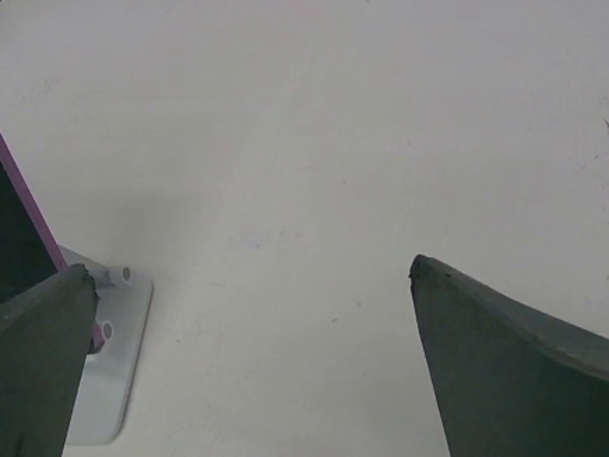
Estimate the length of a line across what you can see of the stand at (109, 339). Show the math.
Real size: about 11.3 cm
Edges: (107, 266), (112, 440)
Size in pixels = sqrt((112 - 107)^2 + (440 - 266)^2) = 174 px
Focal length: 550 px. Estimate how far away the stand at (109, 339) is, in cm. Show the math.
Depth = focal length * real size / size in pixels = 550 * 11.3 / 174 = 35.7 cm
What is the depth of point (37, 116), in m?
0.573
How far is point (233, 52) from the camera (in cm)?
51.7
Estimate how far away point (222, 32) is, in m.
0.547
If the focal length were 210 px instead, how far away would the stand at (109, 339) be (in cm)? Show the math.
Depth = focal length * real size / size in pixels = 210 * 11.3 / 174 = 13.6 cm
